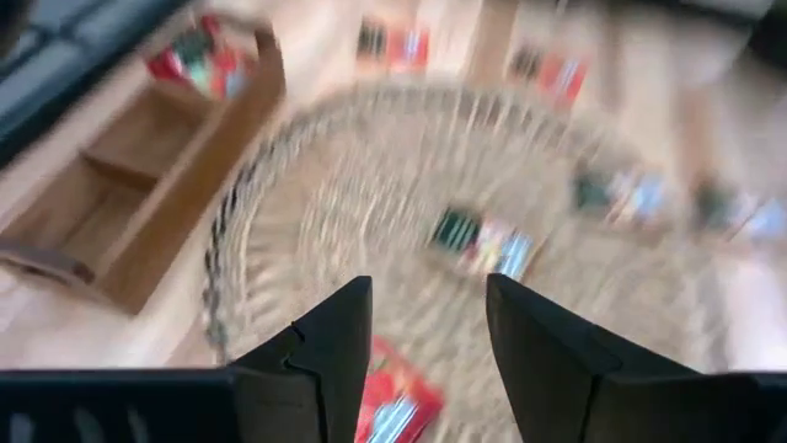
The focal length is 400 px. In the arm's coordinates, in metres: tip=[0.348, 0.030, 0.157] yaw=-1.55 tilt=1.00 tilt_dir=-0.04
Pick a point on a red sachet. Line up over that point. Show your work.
Red sachet: at (392, 407)
Where the gripper would land: (389, 417)
Offset right in the picture ≈ 0.001 m
Offset up in the picture ≈ 0.005 m
Picture right, in the arm's axes = (cos(yaw), sin(yaw)) = (cos(-1.55), sin(-1.55)) = (0.021, -1.000)
Picture up, in the arm's axes = (-sin(yaw), cos(yaw)) = (1.000, 0.021)
Move = offset right · picture right + offset up · picture up = 0.001 · (0.021, -1.000) + 0.005 · (1.000, 0.021) = (0.005, -0.001) m
Goal = tip + move = (0.348, 0.030) + (0.005, -0.001) = (0.353, 0.029) m
Length of the move = √(0.005² + (-0.001)²) = 0.005 m
Lined up to begin with (within 0.02 m)? 0.005 < 0.02, so yes
